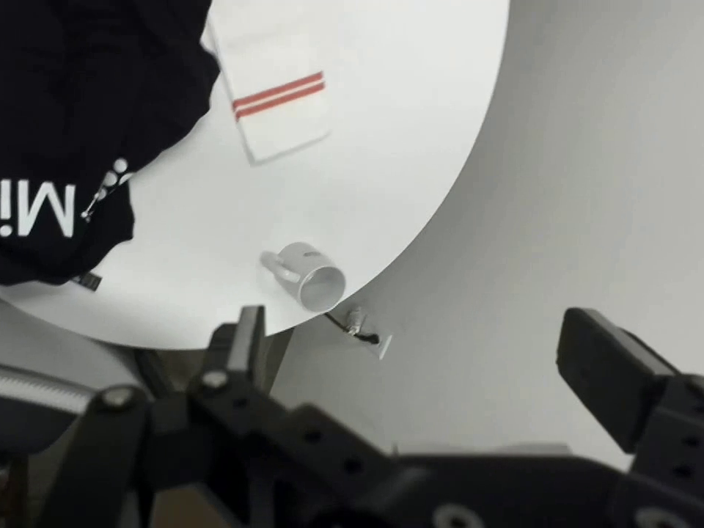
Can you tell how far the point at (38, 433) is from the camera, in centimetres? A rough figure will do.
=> ~99 cm
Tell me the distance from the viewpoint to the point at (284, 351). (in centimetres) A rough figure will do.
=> ~165 cm
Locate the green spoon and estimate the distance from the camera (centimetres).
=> I don't see any green spoon in this image.
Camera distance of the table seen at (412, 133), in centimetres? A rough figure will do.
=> ~86 cm
